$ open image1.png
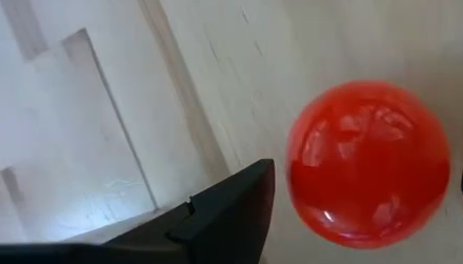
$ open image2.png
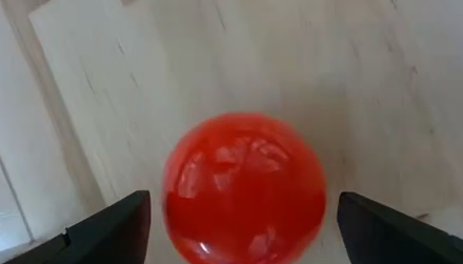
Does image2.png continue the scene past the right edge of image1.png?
Yes.
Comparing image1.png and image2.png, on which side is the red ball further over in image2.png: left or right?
Left.
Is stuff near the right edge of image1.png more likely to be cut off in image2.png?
No.
